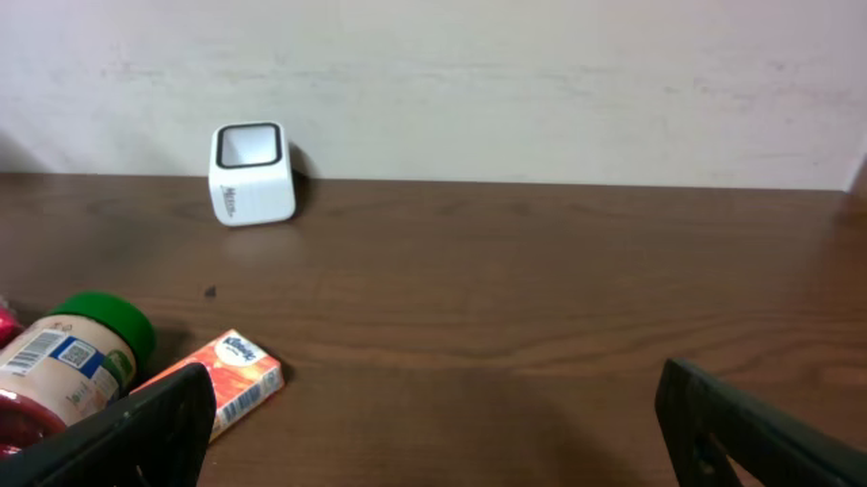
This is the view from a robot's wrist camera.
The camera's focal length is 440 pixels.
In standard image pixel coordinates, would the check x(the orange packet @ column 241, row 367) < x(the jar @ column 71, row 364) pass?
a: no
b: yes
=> a: no
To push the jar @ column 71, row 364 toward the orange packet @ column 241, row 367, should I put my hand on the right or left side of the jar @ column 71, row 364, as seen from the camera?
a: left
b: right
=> a: left
